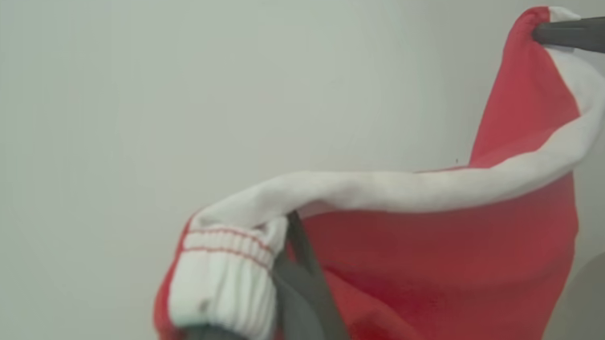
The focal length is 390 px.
the spot at (3,212) depth from viewpoint	27.9 centimeters.
camera depth of the spot at (186,172)	38.7 centimeters.
depth to the spot at (113,212)	33.3 centimeters.
distance camera to the spot at (274,106)	46.9 centimeters.
